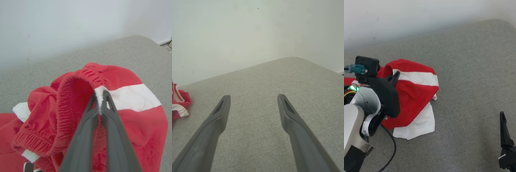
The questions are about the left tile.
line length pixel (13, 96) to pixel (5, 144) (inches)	4.5
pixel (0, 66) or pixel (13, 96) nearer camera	pixel (13, 96)
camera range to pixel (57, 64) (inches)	13.8
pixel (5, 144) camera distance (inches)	7.1
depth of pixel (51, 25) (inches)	17.8
